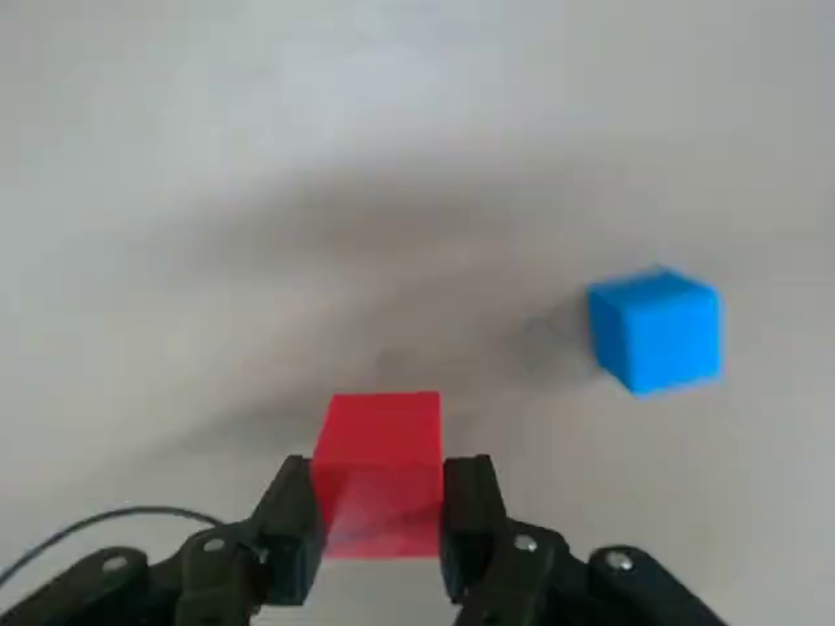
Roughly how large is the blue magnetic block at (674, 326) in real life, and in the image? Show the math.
Real size ≈ 5.1 cm
Edges: (591, 344), (721, 316)
Apparent size = √((721 − 591)² + (344 − 316)²) = 133 px
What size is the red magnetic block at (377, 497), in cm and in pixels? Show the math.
Real size ≈ 4.4 cm
Edges: (375, 394), (379, 557)
Apparent size = √((379 − 375)² + (557 − 394)²) = 163 px
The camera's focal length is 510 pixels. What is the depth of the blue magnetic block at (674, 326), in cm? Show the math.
Depth = focal length × real size / apparent size = 510 × 5.1 / 133 = 19.6 cm
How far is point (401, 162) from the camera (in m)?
0.186
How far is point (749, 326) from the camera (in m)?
0.224
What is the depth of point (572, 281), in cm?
20.8
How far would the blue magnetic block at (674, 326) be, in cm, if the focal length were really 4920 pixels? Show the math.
Depth = focal length × real size / apparent size = 4920 × 5.1 / 133 = 188.7 cm
